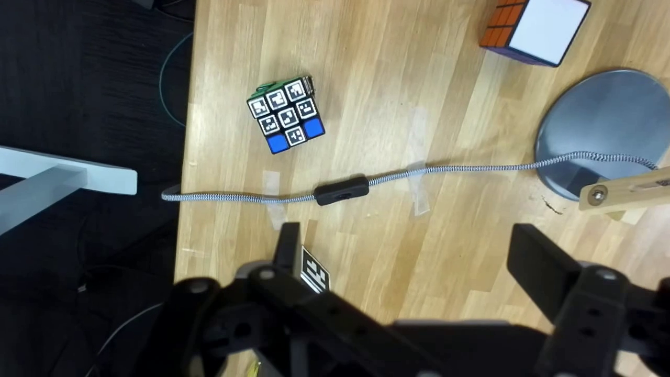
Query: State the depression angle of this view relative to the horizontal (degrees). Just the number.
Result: 69
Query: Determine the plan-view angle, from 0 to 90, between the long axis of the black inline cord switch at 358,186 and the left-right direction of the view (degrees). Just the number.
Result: 13
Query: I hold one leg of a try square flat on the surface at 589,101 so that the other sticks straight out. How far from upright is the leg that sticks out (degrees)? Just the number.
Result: 1
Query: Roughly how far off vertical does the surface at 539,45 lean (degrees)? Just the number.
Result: 89
